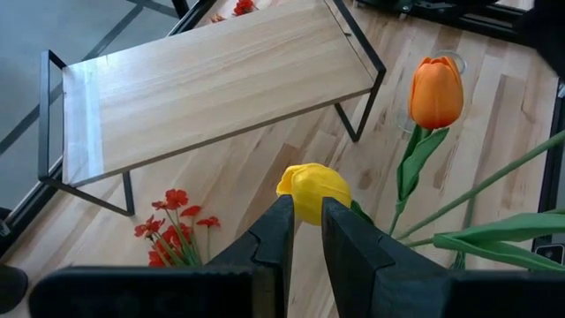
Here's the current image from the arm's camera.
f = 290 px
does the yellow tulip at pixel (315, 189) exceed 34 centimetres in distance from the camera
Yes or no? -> No.
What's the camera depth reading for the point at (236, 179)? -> As far as I can tell, the point at (236, 179) is 48.3 centimetres from the camera.
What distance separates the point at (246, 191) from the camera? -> The picture puts the point at (246, 191) at a depth of 47.4 centimetres.
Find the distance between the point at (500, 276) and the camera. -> The distance between the lens and the point at (500, 276) is 3.5 centimetres.
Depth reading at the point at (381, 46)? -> The distance between the camera and the point at (381, 46) comes out to 58.7 centimetres.
